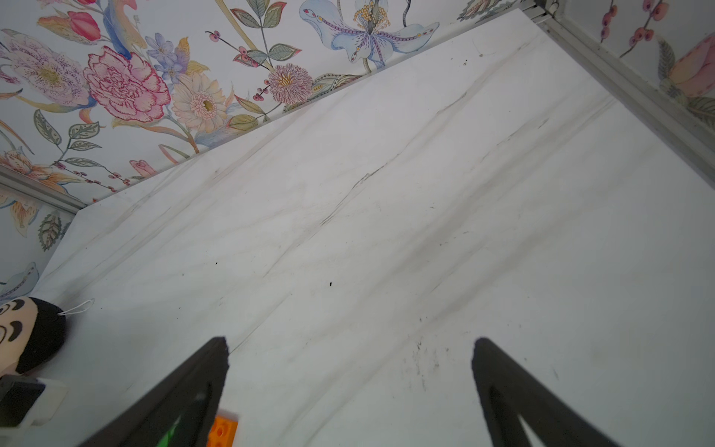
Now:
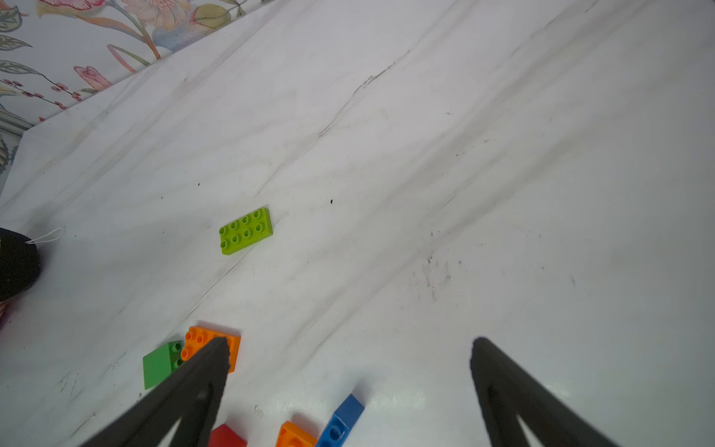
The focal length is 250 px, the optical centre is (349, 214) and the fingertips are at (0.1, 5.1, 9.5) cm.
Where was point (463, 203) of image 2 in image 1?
[447, 290]
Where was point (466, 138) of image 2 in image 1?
[447, 230]
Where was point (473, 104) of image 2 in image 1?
[452, 200]
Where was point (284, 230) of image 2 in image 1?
[287, 310]
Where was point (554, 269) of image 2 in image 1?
[535, 360]
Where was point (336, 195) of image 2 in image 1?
[335, 278]
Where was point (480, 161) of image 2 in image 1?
[461, 250]
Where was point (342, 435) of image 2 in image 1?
out of view
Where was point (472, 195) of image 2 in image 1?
[456, 283]
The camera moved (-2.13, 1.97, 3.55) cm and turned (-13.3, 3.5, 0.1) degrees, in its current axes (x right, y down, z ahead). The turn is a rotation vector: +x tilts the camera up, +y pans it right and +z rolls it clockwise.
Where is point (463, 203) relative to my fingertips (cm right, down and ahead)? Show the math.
In image 1: (447, 290)
Lens distortion: small
Without the rotation = (447, 290) rotated by (13.3, -3.5, -0.1) degrees = (426, 229)
Shift in x = 426 - 463 = -37 px
Pixels from centre = 426 - 349 = 77 px
Depth = (focal length * move right - pixels from centre * move ahead) / shift = (250 * (-2.13) - 77 * 3.55) / (-37) = (-532.5 - 273.35) / (-37) = -805.85 / (-37) = 21.8 cm
Right of the camera = (x - centre x) * depth / focal length = (463 - 349) * 21.8 / 250 = 9.9 cm
Down from the camera = (y - centre y) * depth / focal length = (203 - 214) * 21.8 / 250 = -1.0 cm
Offset = (right, down, depth) - fingertips = (9.9, -1.0, 21.8) - (0.1, 5.1, 9.5) = (9.8, -6.1, 12.3) cm
Between the fingers? no
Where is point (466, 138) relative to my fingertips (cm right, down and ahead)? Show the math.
In image 1: (447, 230)
Lens distortion: small
Without the rotation = (447, 230) rotated by (13.3, -3.5, -0.1) degrees = (431, 172)
Shift in x = 431 - 466 = -35 px
Pixels from centre = 431 - 349 = 82 px
Depth = (focal length * move right - pixels from centre * move ahead) / shift = (250 * (-2.13) - 82 * 3.55) / (-35) = (-532.5 - 291.1) / (-35) = -823.6 / (-35) = 23.5 cm
Right of the camera ≈ 11.0 cm
Down from the camera ≈ -6.6 cm
Offset = (right, down, depth) - fingertips = (11.0, -6.6, 23.5) - (0.1, 5.1, 9.5) = (10.9, -11.7, 14.0) cm
Between the fingers? no
